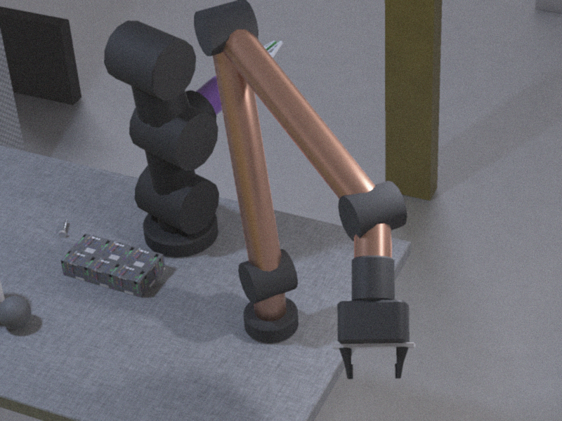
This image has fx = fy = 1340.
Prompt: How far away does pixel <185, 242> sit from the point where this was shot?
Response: approx. 2.43 meters

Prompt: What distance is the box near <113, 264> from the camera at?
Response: approx. 2.38 meters

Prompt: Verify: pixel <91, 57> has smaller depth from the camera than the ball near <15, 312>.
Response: nope

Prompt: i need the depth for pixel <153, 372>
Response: approx. 2.21 meters

